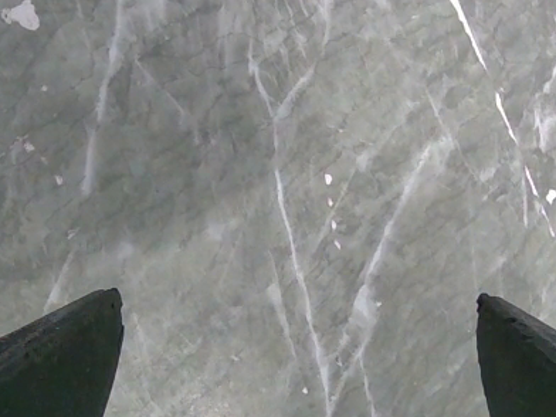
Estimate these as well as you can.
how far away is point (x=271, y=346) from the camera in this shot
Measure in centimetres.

The camera is 26.8 centimetres from point (x=271, y=346).

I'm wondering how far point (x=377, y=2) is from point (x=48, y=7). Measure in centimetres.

Looks like 14.0 centimetres.

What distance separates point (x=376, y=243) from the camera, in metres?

0.284 metres, roughly.

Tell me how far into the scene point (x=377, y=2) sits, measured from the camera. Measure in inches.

11.1 inches, roughly.

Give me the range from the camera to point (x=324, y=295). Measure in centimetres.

That's 27.6 centimetres.

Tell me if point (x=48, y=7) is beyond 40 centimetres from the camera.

no

